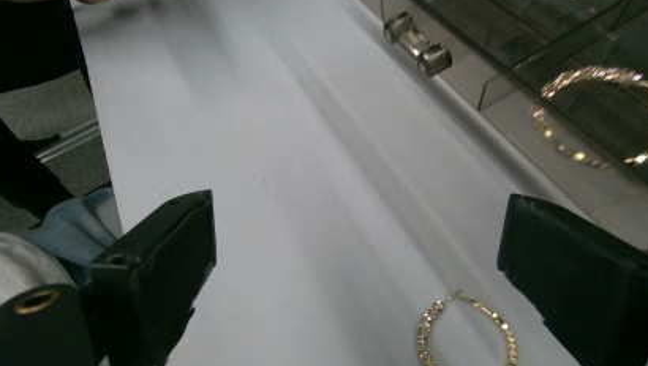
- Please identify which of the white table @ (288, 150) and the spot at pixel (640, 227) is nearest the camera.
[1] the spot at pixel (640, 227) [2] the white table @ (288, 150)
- 1
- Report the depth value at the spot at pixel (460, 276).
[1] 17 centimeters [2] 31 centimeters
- 1
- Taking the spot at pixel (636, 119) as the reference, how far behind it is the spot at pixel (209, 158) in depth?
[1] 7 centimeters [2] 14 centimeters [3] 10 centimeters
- 1
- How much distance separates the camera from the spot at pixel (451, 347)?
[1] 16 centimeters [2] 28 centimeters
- 1
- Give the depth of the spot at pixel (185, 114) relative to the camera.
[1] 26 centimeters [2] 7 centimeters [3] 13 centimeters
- 1
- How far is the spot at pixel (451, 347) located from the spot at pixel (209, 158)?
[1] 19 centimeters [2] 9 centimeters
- 1
